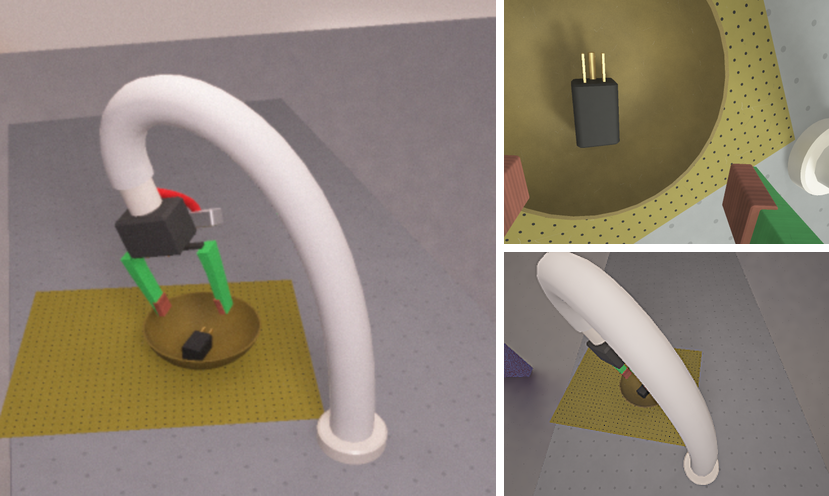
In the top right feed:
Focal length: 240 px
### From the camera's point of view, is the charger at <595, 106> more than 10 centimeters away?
yes

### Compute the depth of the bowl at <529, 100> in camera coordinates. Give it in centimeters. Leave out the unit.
16.6

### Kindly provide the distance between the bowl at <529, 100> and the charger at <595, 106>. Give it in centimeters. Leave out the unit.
5.2

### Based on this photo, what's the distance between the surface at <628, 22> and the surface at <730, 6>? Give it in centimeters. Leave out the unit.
8.9

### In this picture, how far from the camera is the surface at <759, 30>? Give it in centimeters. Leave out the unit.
22.2

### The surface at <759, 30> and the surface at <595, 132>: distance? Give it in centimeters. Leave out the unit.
16.9

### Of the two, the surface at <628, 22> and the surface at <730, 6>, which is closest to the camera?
surface at <628, 22>

